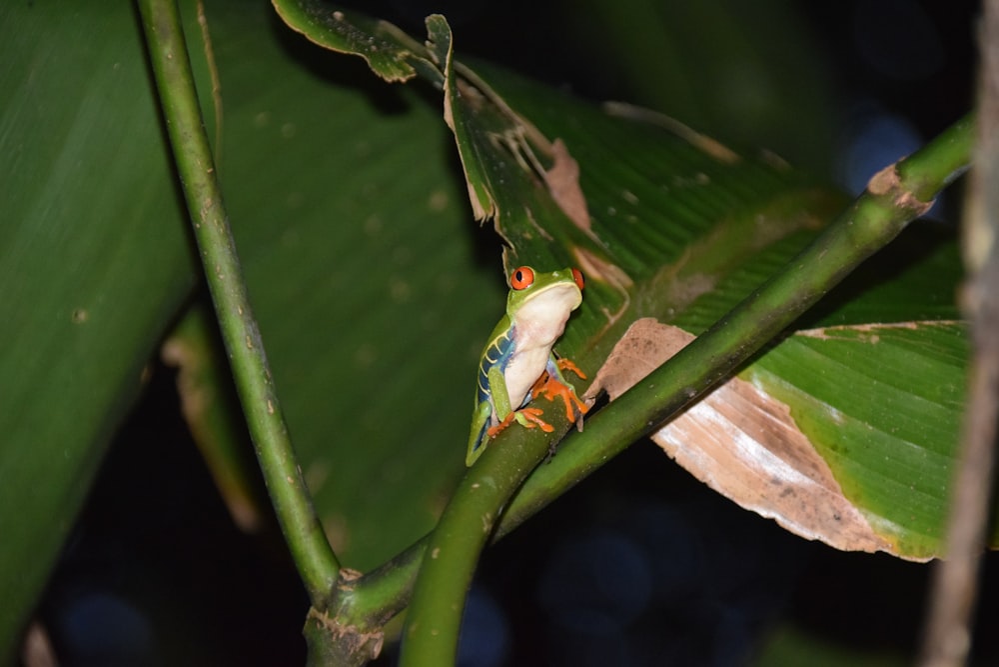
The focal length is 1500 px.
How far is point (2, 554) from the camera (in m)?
0.367
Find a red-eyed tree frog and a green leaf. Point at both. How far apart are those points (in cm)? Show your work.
Red-eyed tree frog: pixel (526, 356), depth: about 41.9 cm
Green leaf: pixel (703, 264), depth: about 41.7 cm
Difference in the image plane: about 5.5 cm
Depth difference = 41.9 - 41.7 = 0.2 cm
Straight-line distance = sqrt(difference in the image plane^2 + depth difference^2) = sqrt(5.5^2 + 0.2^2) = 5.5 cm
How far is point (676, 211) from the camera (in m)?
0.425
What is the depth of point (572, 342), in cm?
38.8
